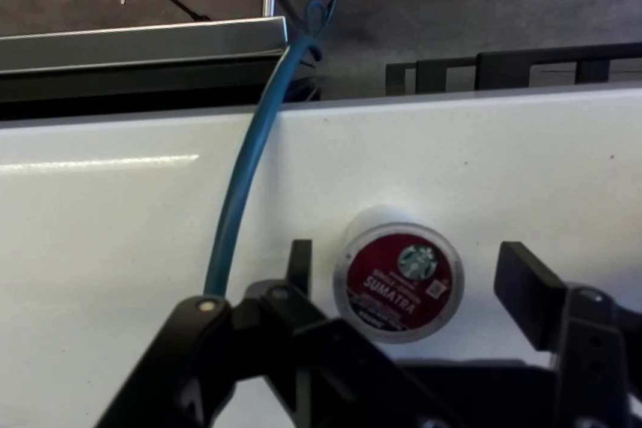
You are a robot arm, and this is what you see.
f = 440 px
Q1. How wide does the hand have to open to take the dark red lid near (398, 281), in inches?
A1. The dark red lid near (398, 281) has a width of 1.9 inches.

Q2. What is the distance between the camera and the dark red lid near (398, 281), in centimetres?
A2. Relative to the camera, the dark red lid near (398, 281) sits at a depth of 16.4 centimetres.

